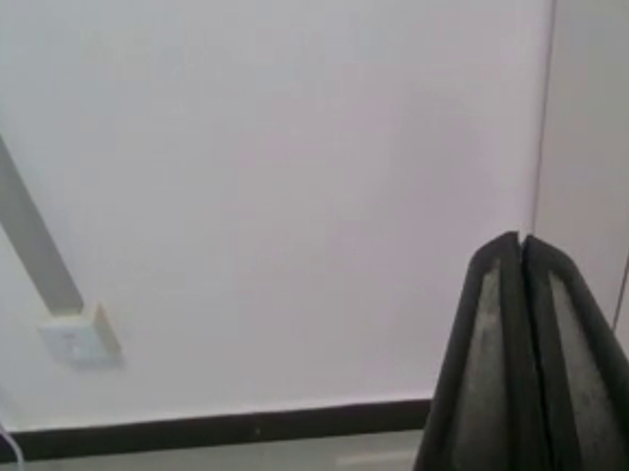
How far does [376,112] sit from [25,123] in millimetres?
301

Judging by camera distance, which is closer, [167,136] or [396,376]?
[167,136]

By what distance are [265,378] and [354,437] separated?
152 millimetres

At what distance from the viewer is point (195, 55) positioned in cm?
63.7

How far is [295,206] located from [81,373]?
339mm

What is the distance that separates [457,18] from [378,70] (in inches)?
3.20

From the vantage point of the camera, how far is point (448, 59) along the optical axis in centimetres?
62.7

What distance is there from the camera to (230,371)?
86.5 cm

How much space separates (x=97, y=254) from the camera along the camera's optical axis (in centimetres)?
76.3

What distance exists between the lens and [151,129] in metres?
0.680

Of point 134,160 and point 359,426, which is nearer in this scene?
point 134,160

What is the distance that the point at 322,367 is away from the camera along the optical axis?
33.85 inches

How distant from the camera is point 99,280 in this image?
2.573 feet

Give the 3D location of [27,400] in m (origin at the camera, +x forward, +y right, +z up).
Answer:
(0.896, -0.327, -0.194)

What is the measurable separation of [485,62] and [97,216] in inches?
15.52

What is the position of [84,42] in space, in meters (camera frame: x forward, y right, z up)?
(0.636, -0.180, 0.154)

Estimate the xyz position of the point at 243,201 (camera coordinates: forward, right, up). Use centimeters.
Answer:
(72.2, -6.5, 3.1)

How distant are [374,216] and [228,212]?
14.2 cm

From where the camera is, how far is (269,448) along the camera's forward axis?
3.057 ft

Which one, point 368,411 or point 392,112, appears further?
point 368,411

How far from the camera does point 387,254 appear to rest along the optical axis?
0.756 m
